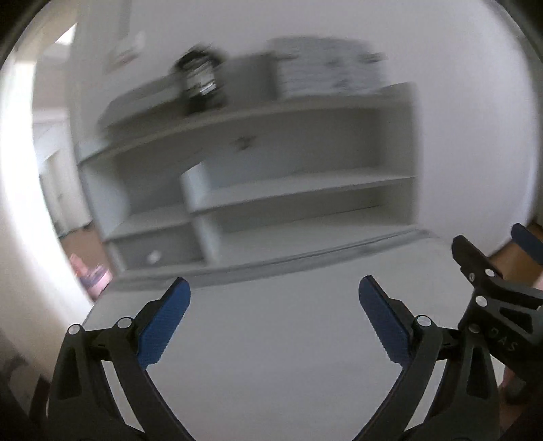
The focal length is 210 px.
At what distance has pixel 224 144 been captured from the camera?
46.9 centimetres

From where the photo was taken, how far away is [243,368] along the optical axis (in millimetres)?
197

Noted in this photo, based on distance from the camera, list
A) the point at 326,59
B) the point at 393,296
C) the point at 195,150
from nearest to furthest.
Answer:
the point at 393,296, the point at 326,59, the point at 195,150

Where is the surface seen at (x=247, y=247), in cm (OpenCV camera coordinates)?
(-5.5, 6.0, 46.6)

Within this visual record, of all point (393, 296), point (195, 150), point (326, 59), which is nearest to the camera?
point (393, 296)

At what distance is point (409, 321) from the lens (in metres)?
0.062

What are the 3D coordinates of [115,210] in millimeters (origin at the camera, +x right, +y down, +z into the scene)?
(-407, -26, 436)

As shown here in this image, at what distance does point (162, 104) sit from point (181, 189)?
0.722 feet

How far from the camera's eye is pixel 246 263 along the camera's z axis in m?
0.405

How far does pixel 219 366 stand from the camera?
0.202 m

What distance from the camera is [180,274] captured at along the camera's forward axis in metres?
0.392

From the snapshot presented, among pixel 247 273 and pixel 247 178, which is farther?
pixel 247 178

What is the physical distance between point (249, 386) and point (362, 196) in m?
0.524

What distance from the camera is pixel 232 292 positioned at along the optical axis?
0.332 metres

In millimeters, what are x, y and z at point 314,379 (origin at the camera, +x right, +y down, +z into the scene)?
(45, 169, 173)

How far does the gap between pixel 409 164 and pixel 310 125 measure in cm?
25.4

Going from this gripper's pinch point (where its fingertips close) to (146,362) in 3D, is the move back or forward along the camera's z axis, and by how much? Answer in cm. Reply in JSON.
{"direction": "back", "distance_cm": 7.6}

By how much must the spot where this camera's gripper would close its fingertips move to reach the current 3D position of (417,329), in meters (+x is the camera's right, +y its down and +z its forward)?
(0.055, 0.006, -0.074)

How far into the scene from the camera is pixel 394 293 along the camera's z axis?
10.44 inches

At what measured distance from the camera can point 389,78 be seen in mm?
420

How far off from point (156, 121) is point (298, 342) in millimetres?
525

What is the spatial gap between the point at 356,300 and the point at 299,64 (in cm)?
46.5

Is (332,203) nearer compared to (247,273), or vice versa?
(247,273)

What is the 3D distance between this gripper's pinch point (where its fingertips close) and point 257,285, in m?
0.226

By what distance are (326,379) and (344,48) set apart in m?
0.616

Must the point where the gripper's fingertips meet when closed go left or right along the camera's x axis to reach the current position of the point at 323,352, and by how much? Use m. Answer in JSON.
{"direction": "right", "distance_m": 0.061}

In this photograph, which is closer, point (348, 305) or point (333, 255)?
point (348, 305)
